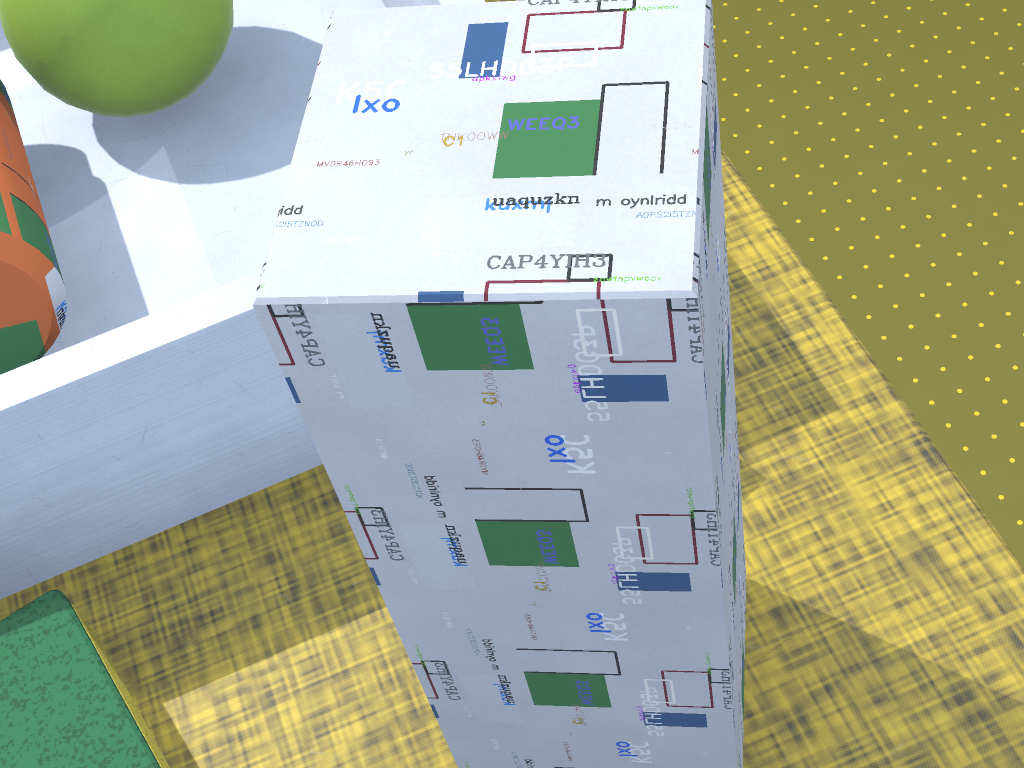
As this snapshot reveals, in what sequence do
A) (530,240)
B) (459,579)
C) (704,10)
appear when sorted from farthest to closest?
1. (459,579)
2. (704,10)
3. (530,240)

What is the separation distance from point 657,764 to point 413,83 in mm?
181

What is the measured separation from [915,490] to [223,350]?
7.81 inches

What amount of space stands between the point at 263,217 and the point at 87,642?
0.182 metres

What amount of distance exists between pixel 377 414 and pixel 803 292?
0.255 m

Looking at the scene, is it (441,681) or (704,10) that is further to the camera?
(441,681)

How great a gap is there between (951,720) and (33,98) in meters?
0.414

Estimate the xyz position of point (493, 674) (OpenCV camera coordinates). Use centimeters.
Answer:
(-0.4, 6.3, 33.0)

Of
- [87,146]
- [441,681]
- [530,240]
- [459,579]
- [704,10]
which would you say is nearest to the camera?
[530,240]

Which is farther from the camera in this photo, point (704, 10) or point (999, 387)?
point (999, 387)

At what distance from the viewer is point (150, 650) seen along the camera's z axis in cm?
43.7

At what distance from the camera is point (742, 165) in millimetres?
1373

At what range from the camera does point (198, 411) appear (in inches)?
16.94

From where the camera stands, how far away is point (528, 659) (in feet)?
1.057

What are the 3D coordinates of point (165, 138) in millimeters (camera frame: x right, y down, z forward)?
(-130, -92, 568)

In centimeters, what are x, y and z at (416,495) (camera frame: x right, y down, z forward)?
(-1.7, 2.0, 27.4)

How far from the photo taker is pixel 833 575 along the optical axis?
418 millimetres

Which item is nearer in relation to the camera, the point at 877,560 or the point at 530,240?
the point at 530,240

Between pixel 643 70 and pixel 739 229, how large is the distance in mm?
254

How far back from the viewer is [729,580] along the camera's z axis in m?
0.320

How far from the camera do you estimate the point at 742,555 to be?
0.395m

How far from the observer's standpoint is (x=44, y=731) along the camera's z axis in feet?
1.289

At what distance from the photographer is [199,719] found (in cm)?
42.1
